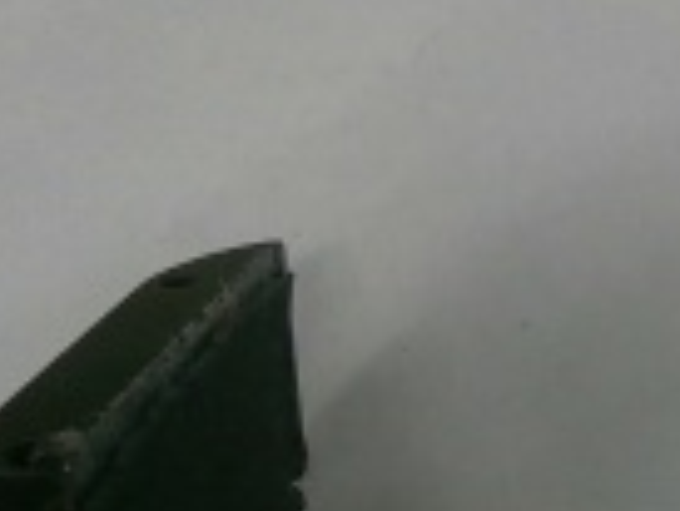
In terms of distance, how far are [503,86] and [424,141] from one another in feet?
0.039

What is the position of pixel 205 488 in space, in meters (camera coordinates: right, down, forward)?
(-0.009, 0.016, 0.081)

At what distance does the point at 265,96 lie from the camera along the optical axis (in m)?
0.136

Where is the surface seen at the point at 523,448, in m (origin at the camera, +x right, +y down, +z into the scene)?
(0.019, 0.020, 0.109)

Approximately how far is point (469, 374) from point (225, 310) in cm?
3.6

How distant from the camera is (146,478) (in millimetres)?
74

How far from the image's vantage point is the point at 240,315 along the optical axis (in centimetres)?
8.8

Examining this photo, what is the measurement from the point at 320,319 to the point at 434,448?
20 mm

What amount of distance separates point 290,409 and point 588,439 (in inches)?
1.17

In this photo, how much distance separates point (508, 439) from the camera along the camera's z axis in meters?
0.110

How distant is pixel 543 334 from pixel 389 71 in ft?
0.129

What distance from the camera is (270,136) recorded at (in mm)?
133

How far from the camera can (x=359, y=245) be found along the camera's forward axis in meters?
0.124

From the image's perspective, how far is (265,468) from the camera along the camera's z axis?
0.303 feet

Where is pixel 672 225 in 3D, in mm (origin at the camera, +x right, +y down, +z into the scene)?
(37, -3, 116)

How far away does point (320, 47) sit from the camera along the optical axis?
137 millimetres

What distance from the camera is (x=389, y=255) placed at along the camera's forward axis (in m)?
0.122
